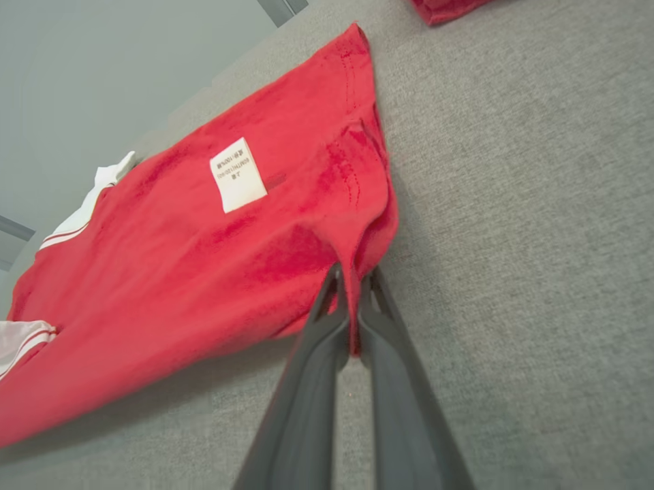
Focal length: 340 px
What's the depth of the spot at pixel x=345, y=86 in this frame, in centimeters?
about 18.6 cm
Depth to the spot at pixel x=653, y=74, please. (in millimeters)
about 104 mm
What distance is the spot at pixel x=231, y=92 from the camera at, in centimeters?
about 28.1 cm
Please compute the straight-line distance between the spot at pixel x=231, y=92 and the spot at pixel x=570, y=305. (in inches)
about 11.0 in
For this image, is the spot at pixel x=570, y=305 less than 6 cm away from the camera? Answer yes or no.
no
